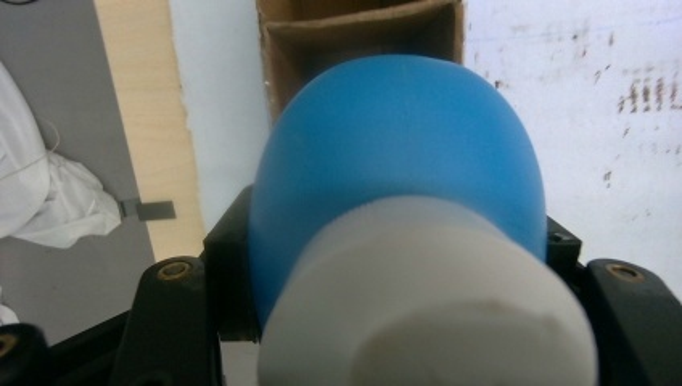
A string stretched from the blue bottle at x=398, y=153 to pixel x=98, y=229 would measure 130.2 centimetres.
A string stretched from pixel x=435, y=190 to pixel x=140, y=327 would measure 6.5 centimetres.
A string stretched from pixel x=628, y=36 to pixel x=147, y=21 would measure 45.2 centimetres.
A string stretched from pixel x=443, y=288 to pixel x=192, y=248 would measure 41.0 centimetres.
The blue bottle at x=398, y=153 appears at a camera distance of 7.8 centimetres.
